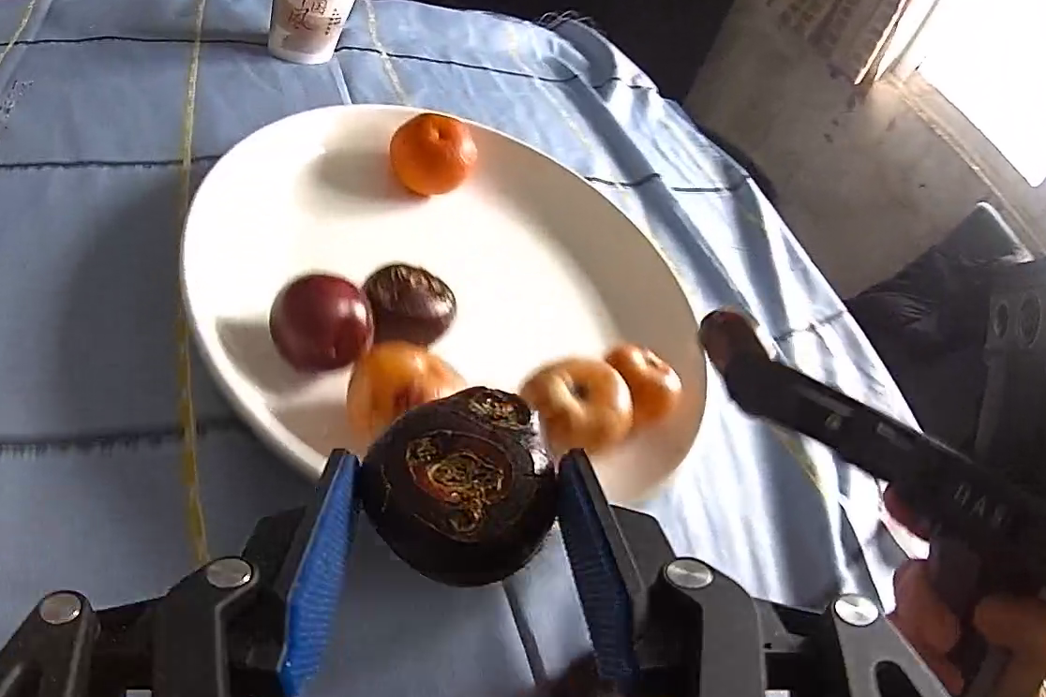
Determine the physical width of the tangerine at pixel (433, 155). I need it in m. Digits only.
0.048
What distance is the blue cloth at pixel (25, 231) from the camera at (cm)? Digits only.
21.9
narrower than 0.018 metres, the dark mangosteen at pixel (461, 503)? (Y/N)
N.
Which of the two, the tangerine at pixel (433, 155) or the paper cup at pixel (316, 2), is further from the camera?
paper cup
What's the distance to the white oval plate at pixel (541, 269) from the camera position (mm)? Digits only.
322
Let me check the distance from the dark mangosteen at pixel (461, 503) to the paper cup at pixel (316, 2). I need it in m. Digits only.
0.375
